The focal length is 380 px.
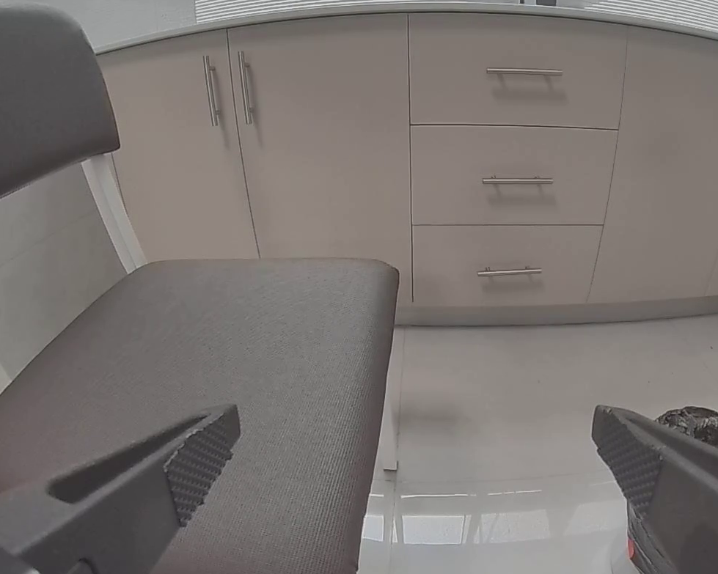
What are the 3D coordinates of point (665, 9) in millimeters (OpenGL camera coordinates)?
(1005, 892, -793)

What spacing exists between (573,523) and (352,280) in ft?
1.871

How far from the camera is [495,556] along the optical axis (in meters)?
0.531

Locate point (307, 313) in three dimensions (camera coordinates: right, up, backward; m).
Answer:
(-0.051, -0.026, -0.380)

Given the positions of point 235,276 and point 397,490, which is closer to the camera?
point 235,276

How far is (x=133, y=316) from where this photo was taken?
399 millimetres

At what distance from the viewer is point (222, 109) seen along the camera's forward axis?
2.442 ft

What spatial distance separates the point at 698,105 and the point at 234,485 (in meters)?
1.010

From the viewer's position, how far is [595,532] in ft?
1.707

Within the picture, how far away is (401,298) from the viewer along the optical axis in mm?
944

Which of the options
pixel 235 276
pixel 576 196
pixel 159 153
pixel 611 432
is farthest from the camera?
pixel 159 153

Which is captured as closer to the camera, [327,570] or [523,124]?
[327,570]

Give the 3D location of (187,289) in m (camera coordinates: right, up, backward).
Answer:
(-0.204, -0.006, -0.439)

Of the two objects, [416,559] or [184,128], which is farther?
[184,128]

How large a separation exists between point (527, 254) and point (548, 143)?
0.262 m

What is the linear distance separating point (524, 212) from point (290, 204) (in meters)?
0.525

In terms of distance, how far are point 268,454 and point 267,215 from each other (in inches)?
27.60

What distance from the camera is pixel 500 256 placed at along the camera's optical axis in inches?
32.97

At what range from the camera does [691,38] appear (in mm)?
492

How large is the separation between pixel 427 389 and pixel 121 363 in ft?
2.195

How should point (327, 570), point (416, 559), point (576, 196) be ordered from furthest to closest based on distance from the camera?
1. point (576, 196)
2. point (416, 559)
3. point (327, 570)

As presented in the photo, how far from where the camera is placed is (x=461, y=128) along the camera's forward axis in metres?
0.695

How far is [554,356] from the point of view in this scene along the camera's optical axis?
886mm
